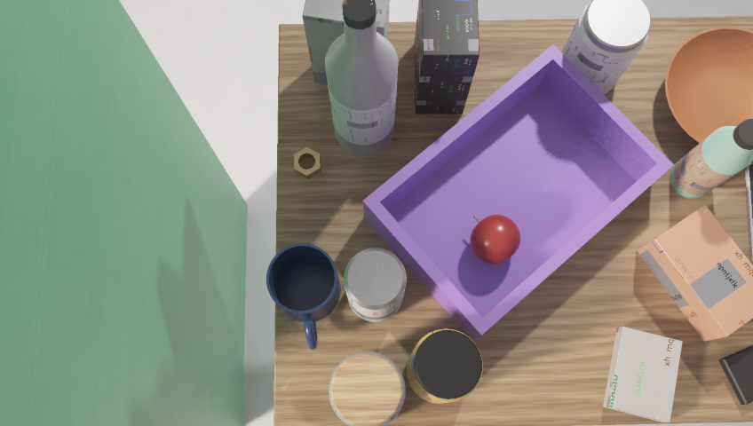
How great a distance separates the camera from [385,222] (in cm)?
86.5

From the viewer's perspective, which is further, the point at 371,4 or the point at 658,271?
the point at 658,271

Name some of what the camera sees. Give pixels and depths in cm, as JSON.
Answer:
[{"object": "bottle", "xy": [714, 160], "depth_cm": 84.1}]

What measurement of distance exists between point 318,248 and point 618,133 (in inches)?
14.99

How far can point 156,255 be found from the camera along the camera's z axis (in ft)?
3.64

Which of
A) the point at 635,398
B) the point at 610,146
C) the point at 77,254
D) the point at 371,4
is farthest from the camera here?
the point at 610,146

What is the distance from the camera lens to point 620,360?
34.46 inches

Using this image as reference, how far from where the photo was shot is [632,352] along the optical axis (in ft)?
2.88

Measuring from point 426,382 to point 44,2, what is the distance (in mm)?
528

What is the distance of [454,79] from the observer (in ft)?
2.87

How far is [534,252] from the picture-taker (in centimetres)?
93.0

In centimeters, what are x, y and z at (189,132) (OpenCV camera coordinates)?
(-32.3, -13.9, 132.4)

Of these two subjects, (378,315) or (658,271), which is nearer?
(378,315)

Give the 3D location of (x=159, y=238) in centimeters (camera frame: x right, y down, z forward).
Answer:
(-31.9, 3.7, 112.4)

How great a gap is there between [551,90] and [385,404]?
1.506 feet

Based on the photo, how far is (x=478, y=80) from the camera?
3.246ft

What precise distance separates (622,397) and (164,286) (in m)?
0.67

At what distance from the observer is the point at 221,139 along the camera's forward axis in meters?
1.97
